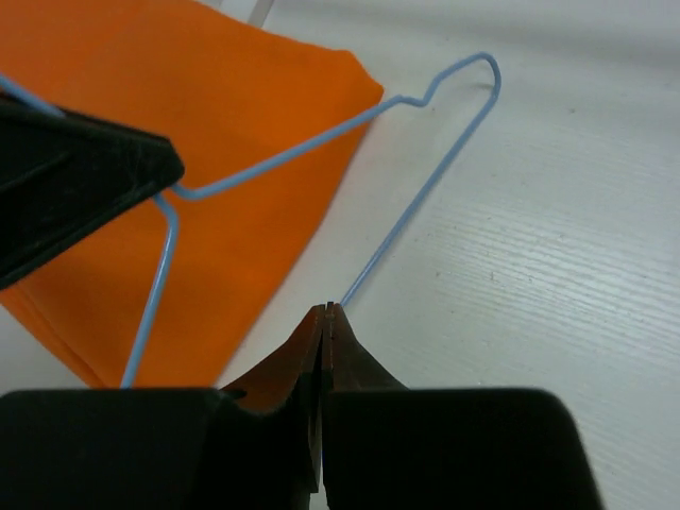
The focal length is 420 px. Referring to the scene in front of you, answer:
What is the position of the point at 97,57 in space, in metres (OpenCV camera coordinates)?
(-0.199, -0.163, 0.338)

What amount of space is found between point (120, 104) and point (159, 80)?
0.119 feet

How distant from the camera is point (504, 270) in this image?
0.245 meters

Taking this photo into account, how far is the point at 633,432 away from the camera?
209 millimetres

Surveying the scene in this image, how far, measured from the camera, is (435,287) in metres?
0.253

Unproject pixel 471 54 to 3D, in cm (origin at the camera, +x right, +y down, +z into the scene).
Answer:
(8.9, -14.0, 28.7)

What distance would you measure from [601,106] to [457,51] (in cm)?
10.1

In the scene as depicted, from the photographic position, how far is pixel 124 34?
336 millimetres

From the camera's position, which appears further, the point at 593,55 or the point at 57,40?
the point at 57,40

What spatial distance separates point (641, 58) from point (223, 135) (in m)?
0.271

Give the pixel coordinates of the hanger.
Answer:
(418, 202)

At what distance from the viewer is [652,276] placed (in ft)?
0.739

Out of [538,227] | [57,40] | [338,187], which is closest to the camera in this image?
[538,227]

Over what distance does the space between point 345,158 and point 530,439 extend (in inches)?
10.27

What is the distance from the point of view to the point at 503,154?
0.865ft

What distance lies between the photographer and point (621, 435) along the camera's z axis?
210mm

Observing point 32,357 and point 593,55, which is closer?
point 593,55

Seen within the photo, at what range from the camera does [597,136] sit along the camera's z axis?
0.826 ft
